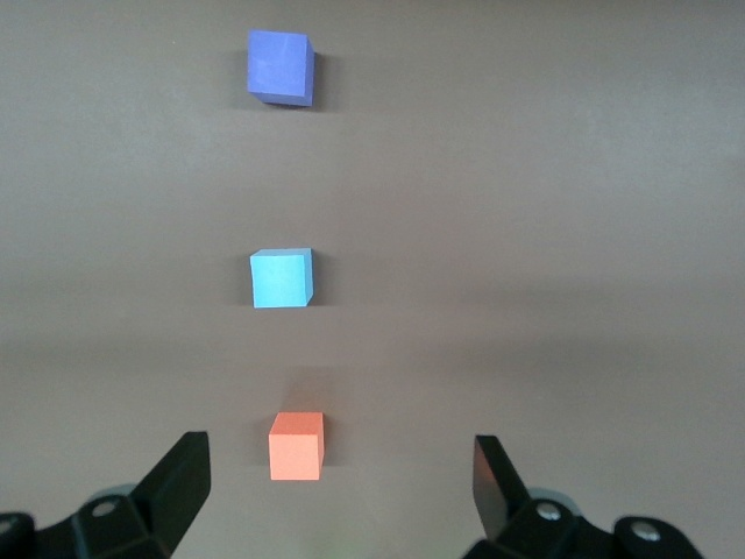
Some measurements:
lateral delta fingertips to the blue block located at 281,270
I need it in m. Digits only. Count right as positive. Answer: -0.091
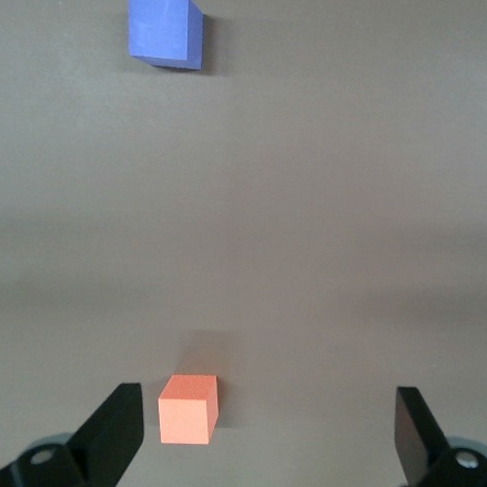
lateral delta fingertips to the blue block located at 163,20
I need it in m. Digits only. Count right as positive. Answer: -0.124
